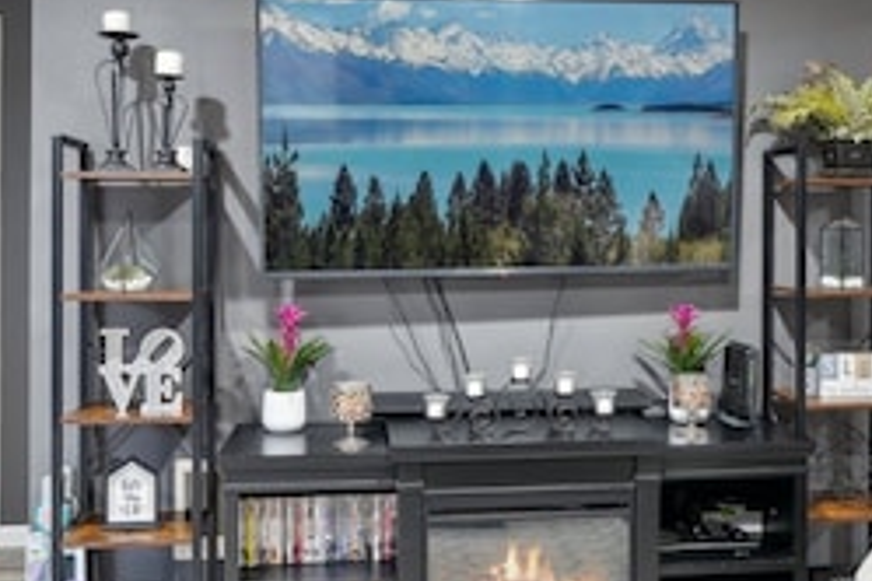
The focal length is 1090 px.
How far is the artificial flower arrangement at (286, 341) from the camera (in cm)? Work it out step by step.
Edge pixels: (308, 322), (263, 382)
Real span ~ 22.5 cm
Apparent span = sqrt((308 - 263)**2 + (382 - 322)**2) = 75 px
Depth = focal length * real span / apparent span = 1090 * 22.5 / 75 = 327.0 cm
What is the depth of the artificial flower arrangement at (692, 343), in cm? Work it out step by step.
Edge pixels: (702, 311), (672, 375)
Real span ~ 22.1 cm
Apparent span = sqrt((702 - 672)**2 + (375 - 311)**2) = 71 px
Depth = focal length * real span / apparent span = 1090 * 22.1 / 71 = 339.3 cm
